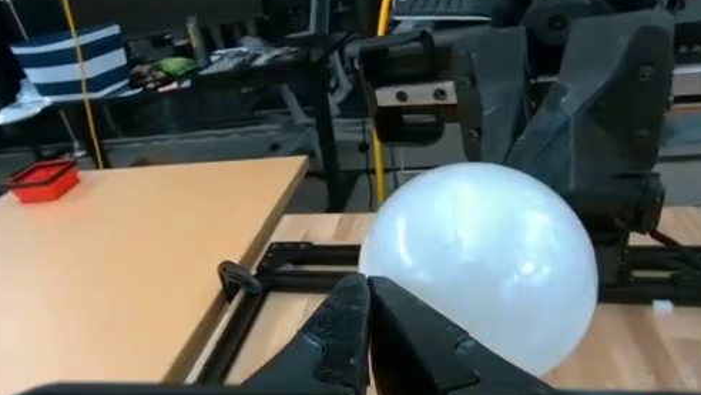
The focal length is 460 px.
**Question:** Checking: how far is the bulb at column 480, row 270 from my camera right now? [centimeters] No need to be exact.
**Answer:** 11

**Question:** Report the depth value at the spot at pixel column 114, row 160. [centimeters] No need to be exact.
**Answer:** 312

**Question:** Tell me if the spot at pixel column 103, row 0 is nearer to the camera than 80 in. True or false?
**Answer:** false

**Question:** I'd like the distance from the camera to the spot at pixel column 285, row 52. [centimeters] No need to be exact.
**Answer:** 182

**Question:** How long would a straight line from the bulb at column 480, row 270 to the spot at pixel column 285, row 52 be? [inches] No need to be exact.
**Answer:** 72

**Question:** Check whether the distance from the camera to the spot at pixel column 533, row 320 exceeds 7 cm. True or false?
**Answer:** true

